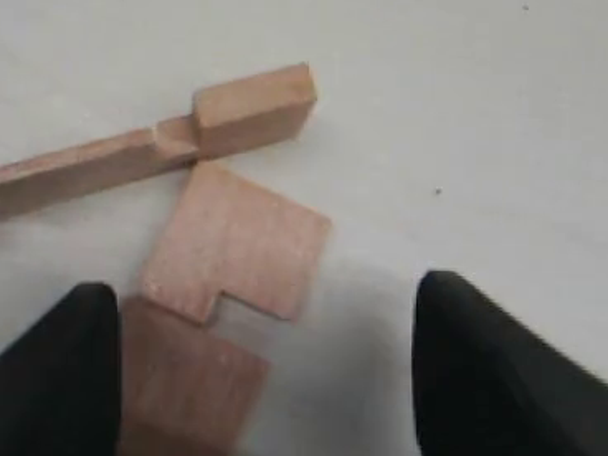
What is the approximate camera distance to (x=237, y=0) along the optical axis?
150 mm

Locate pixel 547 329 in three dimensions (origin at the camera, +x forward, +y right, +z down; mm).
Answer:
(149, 42, 17)

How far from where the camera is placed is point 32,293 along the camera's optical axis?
0.136 meters

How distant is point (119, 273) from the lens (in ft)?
0.457

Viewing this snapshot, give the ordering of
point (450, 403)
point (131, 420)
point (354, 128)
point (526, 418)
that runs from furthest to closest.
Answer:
point (354, 128) > point (131, 420) > point (450, 403) > point (526, 418)

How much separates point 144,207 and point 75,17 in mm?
38

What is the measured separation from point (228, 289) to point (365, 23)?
0.187 feet

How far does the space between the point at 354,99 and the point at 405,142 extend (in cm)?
1.2

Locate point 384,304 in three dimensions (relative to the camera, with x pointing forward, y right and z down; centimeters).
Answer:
(14.5, 1.4, 1.3)

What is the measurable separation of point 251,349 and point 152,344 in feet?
0.060

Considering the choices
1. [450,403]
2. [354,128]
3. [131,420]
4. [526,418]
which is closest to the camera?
[526,418]

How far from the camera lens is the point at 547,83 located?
0.157 m

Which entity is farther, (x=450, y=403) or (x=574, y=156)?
(x=574, y=156)

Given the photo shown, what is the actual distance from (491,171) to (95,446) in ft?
0.282

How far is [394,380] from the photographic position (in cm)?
14.4

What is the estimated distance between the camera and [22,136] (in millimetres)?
140

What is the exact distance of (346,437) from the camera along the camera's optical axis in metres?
0.141

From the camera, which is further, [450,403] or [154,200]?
[154,200]

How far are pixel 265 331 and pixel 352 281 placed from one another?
0.018 m

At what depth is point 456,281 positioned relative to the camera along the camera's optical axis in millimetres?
117

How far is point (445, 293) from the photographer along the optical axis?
0.111m

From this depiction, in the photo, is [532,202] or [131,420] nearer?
[131,420]

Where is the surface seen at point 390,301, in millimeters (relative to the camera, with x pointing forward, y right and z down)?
(146, 15, 13)
